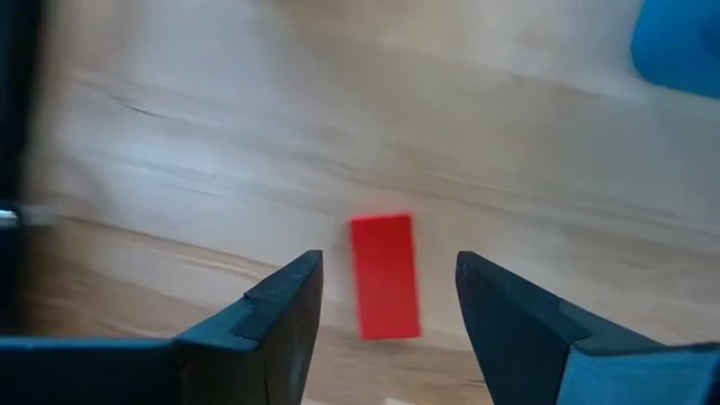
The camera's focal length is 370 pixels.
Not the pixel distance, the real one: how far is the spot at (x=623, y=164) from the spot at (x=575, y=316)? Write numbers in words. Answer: Fifteen centimetres
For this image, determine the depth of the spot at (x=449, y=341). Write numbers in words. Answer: Twenty centimetres
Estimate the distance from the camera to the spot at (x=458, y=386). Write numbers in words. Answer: Twenty centimetres
